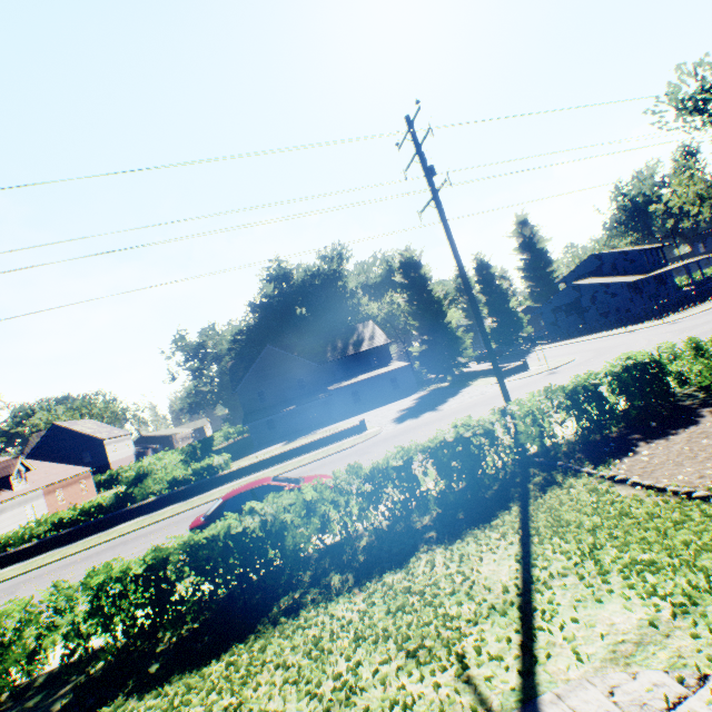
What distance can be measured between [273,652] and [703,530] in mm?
7221

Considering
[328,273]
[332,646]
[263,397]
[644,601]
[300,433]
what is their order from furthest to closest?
[328,273], [263,397], [300,433], [332,646], [644,601]

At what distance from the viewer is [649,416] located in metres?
10.8

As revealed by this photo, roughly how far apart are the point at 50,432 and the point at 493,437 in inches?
2491

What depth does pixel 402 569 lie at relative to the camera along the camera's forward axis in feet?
23.8

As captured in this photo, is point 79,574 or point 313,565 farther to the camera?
point 79,574

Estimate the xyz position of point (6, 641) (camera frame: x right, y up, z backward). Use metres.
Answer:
(-6.82, -5.56, -6.94)

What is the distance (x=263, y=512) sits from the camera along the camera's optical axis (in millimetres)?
8148

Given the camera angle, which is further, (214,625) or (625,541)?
(214,625)

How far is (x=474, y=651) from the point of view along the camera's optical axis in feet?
15.7

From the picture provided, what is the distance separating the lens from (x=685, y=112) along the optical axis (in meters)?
18.9

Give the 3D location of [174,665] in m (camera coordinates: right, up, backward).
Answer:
(-3.37, -5.74, -6.59)

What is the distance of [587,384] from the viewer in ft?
34.3

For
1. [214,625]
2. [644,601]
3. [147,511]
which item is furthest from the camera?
[147,511]

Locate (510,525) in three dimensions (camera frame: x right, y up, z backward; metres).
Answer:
(3.22, -3.55, -7.45)

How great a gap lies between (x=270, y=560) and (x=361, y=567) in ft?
6.89

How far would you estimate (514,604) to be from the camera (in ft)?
17.6

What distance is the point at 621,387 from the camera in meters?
11.0

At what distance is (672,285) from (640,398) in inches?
2271

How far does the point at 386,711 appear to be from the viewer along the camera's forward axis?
14.3ft

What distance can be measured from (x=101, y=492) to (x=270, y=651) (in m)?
55.4

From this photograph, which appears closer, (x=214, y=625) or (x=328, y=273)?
(x=214, y=625)

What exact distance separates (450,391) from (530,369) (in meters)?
7.15
